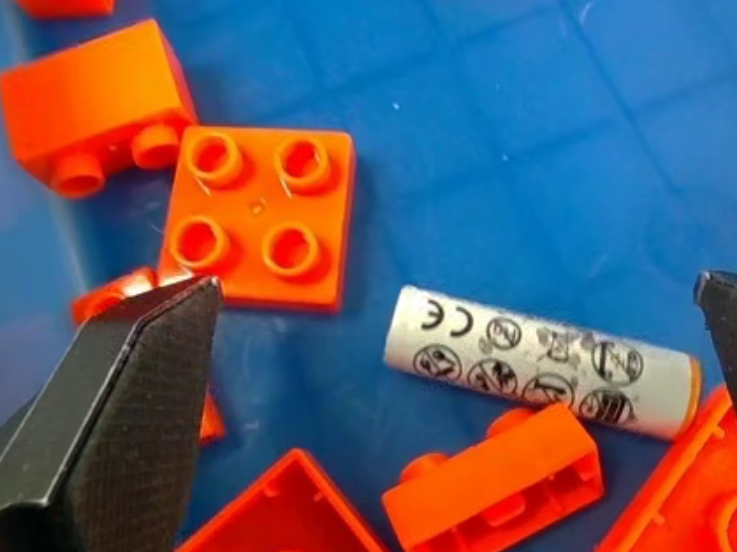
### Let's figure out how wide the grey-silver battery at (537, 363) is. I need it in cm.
About 1.4 cm, judging by the image.

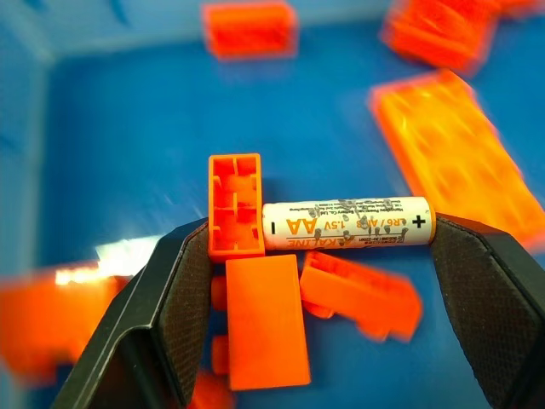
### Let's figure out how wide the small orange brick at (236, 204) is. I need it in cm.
About 1.5 cm, judging by the image.

